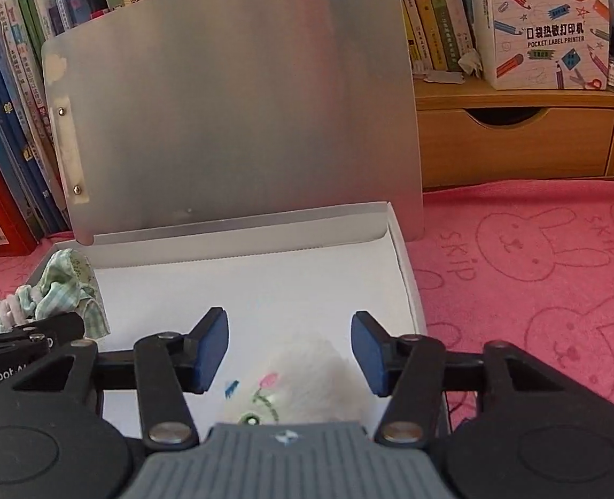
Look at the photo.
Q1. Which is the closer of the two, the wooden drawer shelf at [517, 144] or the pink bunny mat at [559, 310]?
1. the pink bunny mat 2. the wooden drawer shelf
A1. 1. the pink bunny mat

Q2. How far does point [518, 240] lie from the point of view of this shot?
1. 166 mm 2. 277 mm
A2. 2. 277 mm

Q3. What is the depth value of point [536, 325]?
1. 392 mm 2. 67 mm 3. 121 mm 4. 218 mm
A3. 4. 218 mm

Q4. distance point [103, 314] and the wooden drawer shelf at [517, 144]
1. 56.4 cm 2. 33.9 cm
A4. 2. 33.9 cm

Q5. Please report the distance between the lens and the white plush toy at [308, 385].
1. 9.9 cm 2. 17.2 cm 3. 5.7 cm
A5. 2. 17.2 cm

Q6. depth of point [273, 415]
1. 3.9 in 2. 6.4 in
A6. 2. 6.4 in

